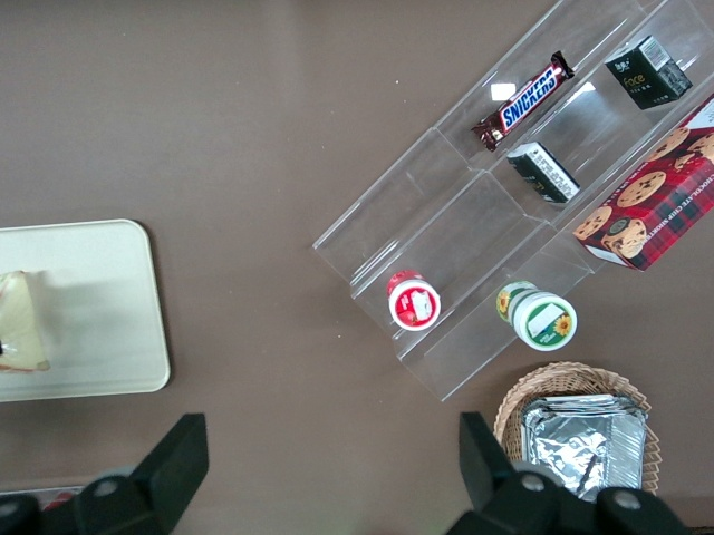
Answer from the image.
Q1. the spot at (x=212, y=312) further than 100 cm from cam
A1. no

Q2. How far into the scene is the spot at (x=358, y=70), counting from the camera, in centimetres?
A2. 57.6 cm

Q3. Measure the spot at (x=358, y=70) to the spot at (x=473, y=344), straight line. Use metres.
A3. 0.392 m

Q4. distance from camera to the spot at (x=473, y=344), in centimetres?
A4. 59.4 cm

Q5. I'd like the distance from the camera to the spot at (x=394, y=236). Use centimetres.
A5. 61.6 cm

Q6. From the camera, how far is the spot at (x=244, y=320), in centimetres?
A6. 64.2 cm

